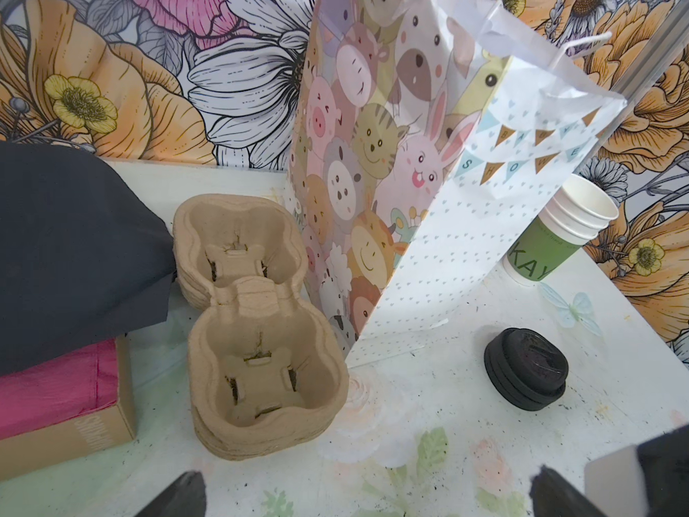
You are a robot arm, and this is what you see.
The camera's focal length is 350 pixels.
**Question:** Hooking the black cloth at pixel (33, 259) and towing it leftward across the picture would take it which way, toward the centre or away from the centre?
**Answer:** away from the centre

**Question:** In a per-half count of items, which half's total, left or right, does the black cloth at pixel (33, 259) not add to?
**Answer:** right

